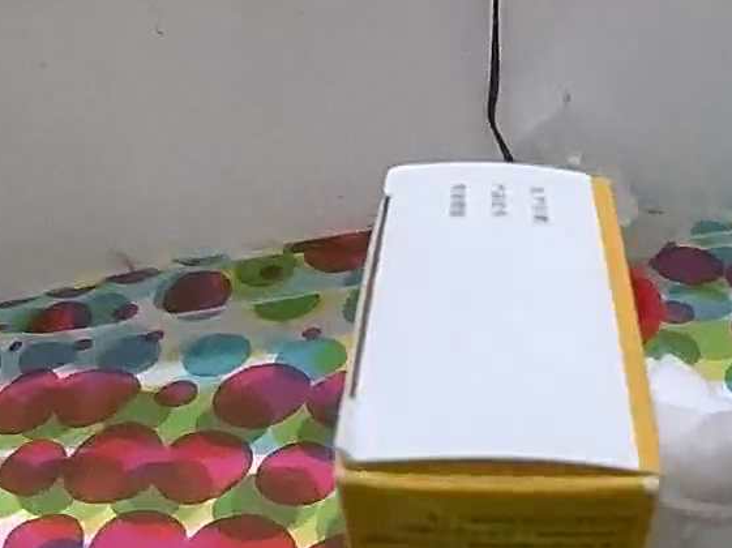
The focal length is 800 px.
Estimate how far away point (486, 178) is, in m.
0.099
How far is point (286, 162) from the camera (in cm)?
30.2
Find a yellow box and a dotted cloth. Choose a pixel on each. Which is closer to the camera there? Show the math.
Yellow box: at (495, 418), depth: about 7.1 cm
Dotted cloth: at (60, 512), depth: about 20.7 cm
Compare the depths: 7.1 < 20.7
Closer to the camera: yellow box
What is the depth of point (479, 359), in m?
0.076
